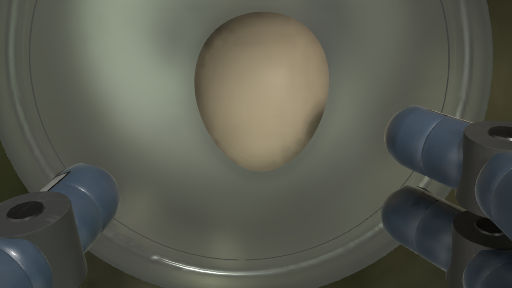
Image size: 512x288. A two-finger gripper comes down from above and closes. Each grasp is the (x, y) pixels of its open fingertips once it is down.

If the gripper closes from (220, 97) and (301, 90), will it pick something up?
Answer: No

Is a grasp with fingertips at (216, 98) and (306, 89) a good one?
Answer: No

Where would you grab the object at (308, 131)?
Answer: [[167, 99], [355, 88]]

